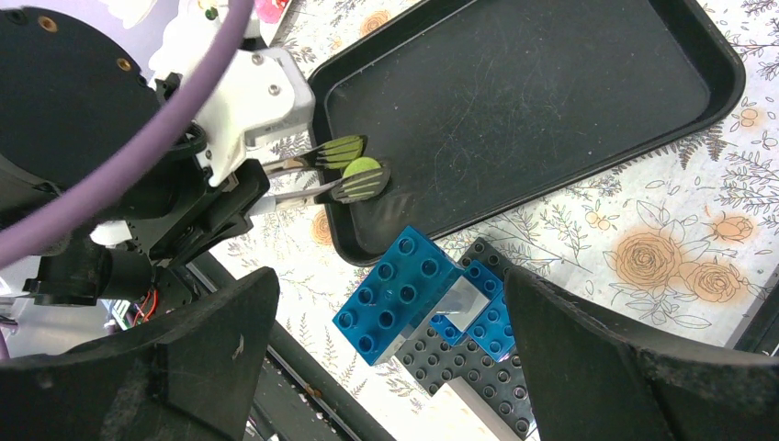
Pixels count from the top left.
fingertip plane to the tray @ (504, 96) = 0.24 m
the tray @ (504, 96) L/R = right
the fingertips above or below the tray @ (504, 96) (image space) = below
